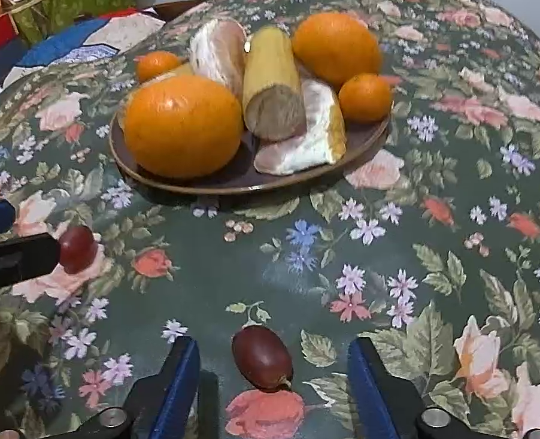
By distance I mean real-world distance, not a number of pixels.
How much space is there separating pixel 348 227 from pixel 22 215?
20.4 cm

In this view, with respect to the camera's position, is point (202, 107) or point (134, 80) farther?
point (134, 80)

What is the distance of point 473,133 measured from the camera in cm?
23.0

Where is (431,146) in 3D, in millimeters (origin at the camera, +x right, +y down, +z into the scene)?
(103, -48, 218)

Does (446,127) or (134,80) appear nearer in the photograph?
(446,127)

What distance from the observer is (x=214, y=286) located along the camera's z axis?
163 mm

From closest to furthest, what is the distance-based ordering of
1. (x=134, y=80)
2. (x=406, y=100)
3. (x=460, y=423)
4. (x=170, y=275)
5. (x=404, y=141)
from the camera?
(x=460, y=423) < (x=170, y=275) < (x=404, y=141) < (x=406, y=100) < (x=134, y=80)

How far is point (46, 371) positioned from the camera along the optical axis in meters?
0.133

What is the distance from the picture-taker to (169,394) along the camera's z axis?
0.082 m

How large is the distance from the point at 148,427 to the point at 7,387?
11.4cm

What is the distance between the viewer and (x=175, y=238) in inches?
7.25

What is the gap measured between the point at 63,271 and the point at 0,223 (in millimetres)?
45

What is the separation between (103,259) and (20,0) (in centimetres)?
171.9

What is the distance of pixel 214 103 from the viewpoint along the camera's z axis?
0.602 ft

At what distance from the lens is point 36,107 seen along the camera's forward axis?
28.2 cm

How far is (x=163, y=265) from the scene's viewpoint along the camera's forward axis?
173 millimetres

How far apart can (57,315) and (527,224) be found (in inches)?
10.36

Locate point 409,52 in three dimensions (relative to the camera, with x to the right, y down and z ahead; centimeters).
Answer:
(14.4, -17.8, 34.0)

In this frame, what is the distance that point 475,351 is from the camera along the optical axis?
137mm

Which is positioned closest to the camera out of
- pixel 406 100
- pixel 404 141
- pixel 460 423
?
pixel 460 423

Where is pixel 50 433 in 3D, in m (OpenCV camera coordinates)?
(-0.091, 0.084, 0.113)

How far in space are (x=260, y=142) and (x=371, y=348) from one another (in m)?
0.143

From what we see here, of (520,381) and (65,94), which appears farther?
(65,94)
